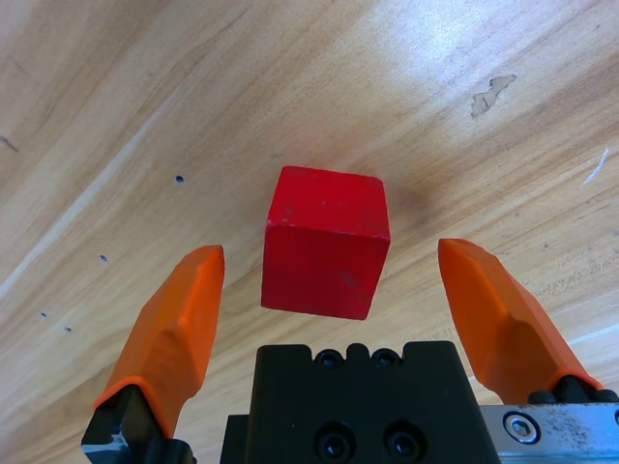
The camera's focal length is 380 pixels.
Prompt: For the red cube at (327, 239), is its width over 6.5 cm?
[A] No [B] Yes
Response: [A]

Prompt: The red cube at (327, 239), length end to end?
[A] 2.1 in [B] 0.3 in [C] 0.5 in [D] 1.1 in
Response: [A]

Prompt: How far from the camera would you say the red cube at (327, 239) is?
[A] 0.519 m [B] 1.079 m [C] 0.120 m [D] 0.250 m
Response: [C]

